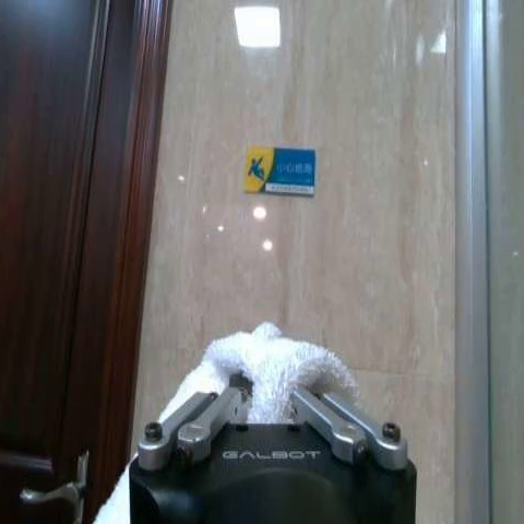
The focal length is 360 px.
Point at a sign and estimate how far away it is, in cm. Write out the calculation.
Location: (275, 169)
Endpoints: (245, 169), (315, 172)
Size in the image = √((315 − 245)² + (172 − 169)²) = 70 px
Real size ≈ 12.2 cm
Depth = focal length × real size / size in the image = 360 × 12.2 / 70 = 62.7 cm
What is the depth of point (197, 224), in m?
0.631
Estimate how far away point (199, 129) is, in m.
0.652
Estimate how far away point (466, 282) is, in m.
0.547
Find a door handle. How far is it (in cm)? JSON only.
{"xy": [71, 491], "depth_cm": 70.2}
